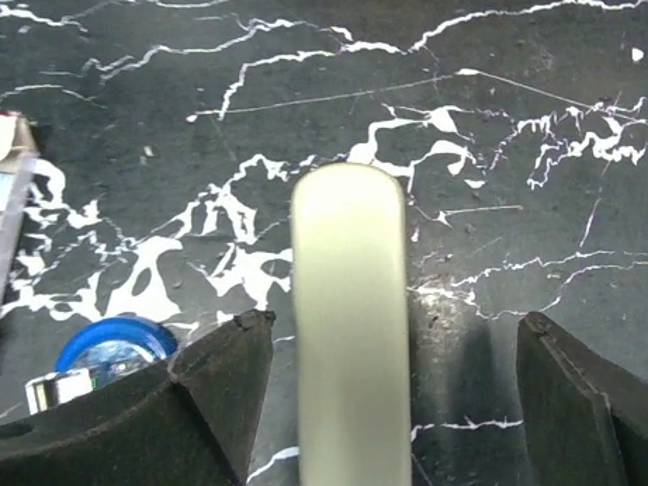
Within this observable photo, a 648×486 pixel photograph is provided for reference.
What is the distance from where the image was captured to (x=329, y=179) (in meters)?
0.148

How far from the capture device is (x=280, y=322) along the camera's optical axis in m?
0.200

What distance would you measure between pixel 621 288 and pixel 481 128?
7.2 centimetres

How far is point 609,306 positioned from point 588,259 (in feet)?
0.057

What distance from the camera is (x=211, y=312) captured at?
0.202m

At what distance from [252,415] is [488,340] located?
0.088 m

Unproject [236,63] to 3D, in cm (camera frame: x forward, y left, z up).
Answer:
(21.4, 2.8, 6.1)

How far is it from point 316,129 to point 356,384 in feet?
0.310

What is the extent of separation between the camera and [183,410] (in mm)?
100

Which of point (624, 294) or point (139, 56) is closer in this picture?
point (624, 294)

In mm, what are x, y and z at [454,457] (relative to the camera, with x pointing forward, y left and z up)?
(188, -42, -68)

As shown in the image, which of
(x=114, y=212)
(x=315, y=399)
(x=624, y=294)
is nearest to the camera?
(x=315, y=399)

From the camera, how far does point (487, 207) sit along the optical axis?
19.9 centimetres

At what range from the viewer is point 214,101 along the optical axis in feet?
0.698

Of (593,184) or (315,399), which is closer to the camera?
(315,399)

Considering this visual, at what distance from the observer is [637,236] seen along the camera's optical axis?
0.630ft

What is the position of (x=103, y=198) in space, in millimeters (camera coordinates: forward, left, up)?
(211, 70, 14)

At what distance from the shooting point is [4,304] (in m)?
0.209

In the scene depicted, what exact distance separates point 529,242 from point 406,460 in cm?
8.5

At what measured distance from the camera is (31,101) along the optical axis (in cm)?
21.9

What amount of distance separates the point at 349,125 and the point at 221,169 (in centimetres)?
4.5

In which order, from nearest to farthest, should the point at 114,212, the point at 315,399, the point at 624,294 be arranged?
the point at 315,399 < the point at 624,294 < the point at 114,212
